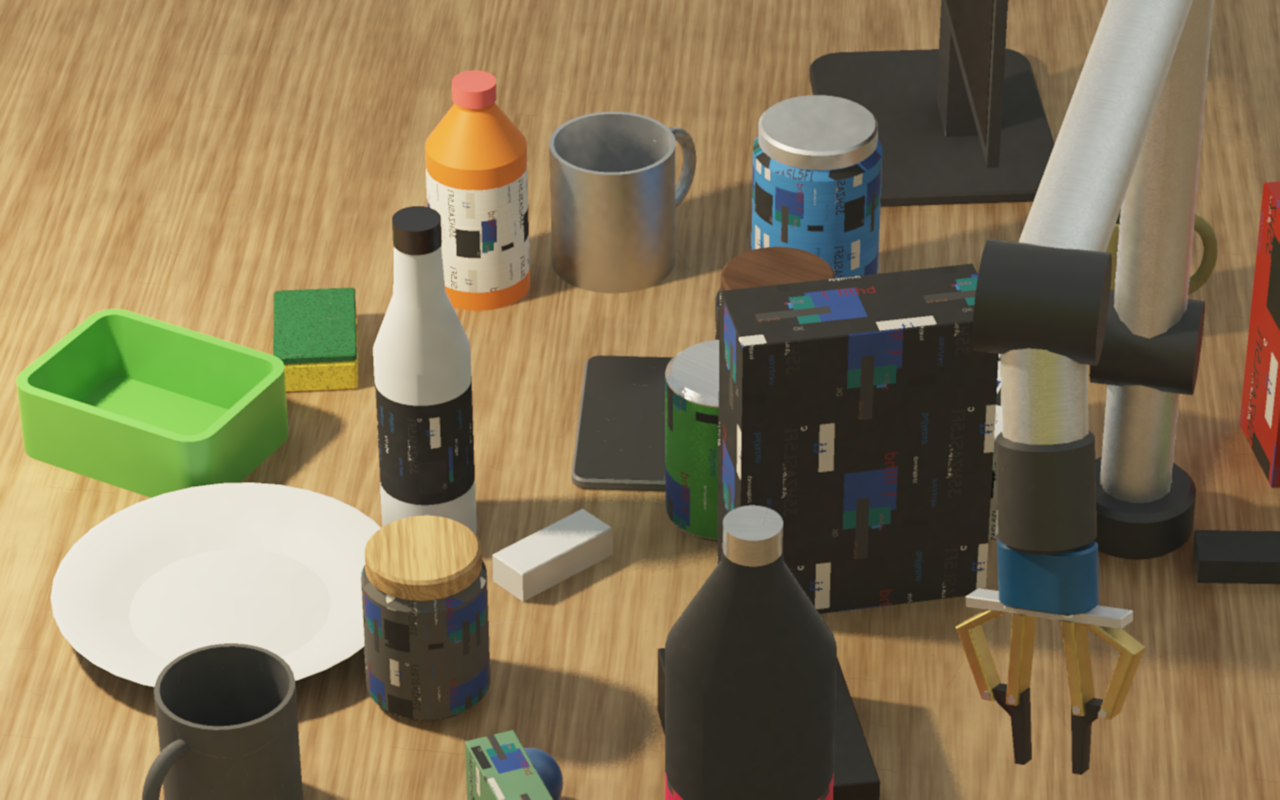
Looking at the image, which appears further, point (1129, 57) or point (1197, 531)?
point (1197, 531)

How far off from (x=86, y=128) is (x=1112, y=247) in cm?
79.8

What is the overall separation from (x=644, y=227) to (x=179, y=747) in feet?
2.160

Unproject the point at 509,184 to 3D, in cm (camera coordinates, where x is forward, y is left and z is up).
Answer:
(260.7, 8.9, 14.7)

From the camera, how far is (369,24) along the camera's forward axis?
9.852ft

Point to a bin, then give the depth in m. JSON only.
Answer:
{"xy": [152, 405], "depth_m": 2.551}

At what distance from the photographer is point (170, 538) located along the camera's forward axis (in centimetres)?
241.2

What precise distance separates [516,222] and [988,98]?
339 millimetres

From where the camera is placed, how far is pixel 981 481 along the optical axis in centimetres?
232.8

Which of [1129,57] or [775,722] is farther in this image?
[1129,57]

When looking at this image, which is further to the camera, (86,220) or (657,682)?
(86,220)

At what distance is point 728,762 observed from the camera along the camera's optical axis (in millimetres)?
1938

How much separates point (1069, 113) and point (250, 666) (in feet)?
1.860

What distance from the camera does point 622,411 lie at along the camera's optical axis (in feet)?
8.311

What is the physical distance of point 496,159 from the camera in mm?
2593

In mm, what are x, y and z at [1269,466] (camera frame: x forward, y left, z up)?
(2470, -407, -43)

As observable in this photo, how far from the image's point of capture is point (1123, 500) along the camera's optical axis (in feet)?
7.872

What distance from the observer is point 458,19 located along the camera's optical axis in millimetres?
3009
